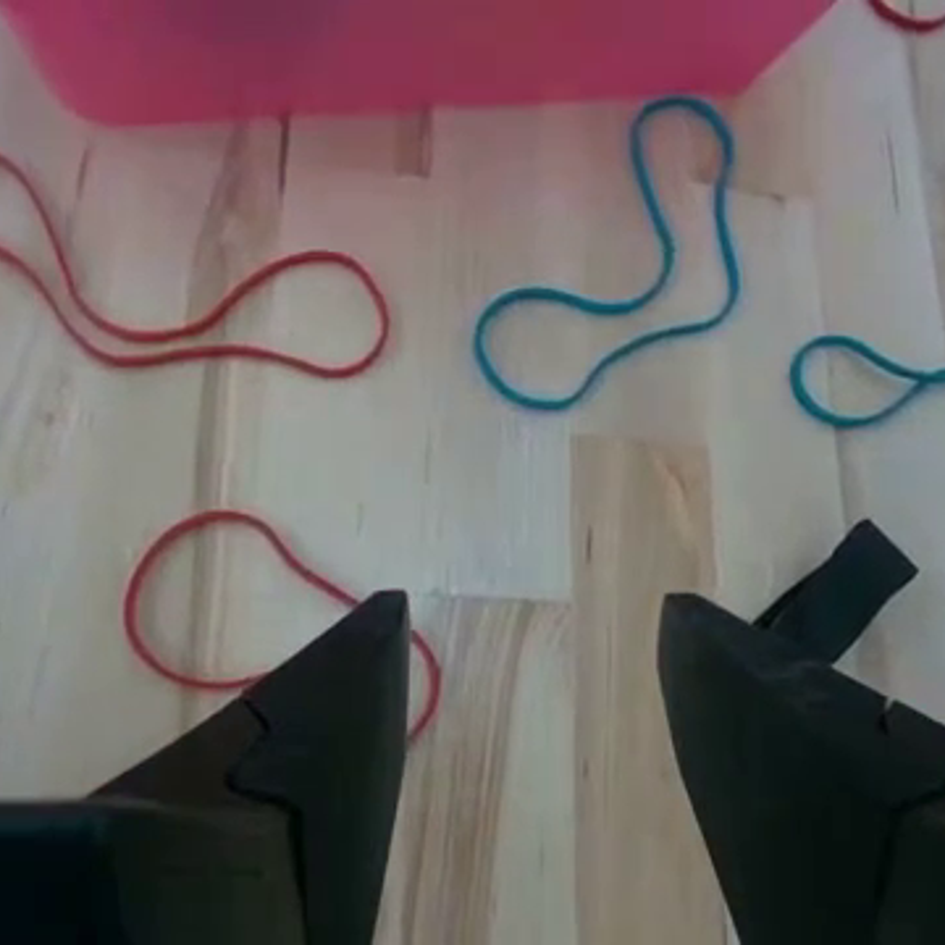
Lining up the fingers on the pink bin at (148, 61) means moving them 3.7 inches left and 3.3 inches up.
